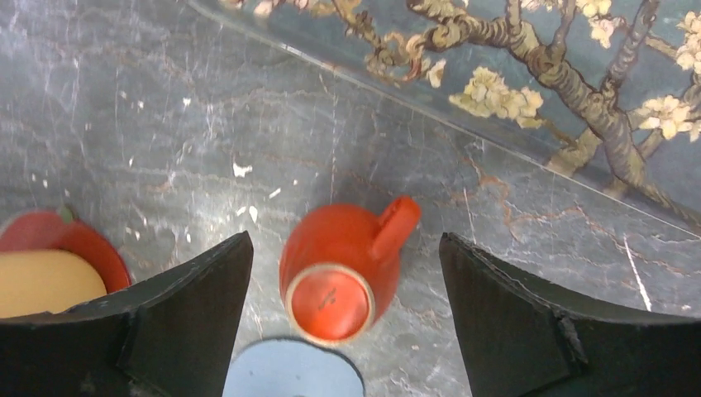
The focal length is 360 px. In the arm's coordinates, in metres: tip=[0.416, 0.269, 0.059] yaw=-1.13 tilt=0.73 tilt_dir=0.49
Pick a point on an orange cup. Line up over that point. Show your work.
Orange cup: pixel (339, 260)
Going straight down, the gripper lands at: (346, 232)
Error right in the image ≈ -0.002 m
Error up in the image ≈ -0.009 m
Image right, in the arm's axes = (cos(yaw), sin(yaw)) = (cos(-1.13), sin(-1.13)) = (0.427, -0.904)
Image up, in the arm's axes = (-sin(yaw), cos(yaw)) = (0.904, 0.427)
Move = error right × image right + error up × image up = -0.002 × (0.427, -0.904) + (-0.009) × (0.904, 0.427) = (-0.009, -0.002) m
New position = tip + move = (0.416, 0.269) + (-0.009, -0.002) = (0.407, 0.267) m
Distance to move = √((-0.009)² + (-0.002)²) = 0.009 m
Lined up to begin with (within 0.02 m)? 0.009 < 0.02, so yes
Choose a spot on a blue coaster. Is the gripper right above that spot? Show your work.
Blue coaster: pixel (281, 367)
Going straight down, the gripper lands at: (346, 232)
Error right in the image ≈ -0.043 m
Error up in the image ≈ -0.096 m
Image right, in the arm's axes = (cos(yaw), sin(yaw)) = (cos(-1.13), sin(-1.13)) = (0.427, -0.904)
Image up, in the arm's axes = (-sin(yaw), cos(yaw)) = (0.904, 0.427)
Move = error right × image right + error up × image up = -0.043 × (0.427, -0.904) + (-0.096) × (0.904, 0.427) = (-0.105, -0.002) m
New position = tip + move = (0.416, 0.269) + (-0.105, -0.002) = (0.311, 0.267) m
Distance to move = √((-0.105)² + (-0.002)²) = 0.105 m
Lined up (within 0.02 m)? 0.105 ≥ 0.02, so no
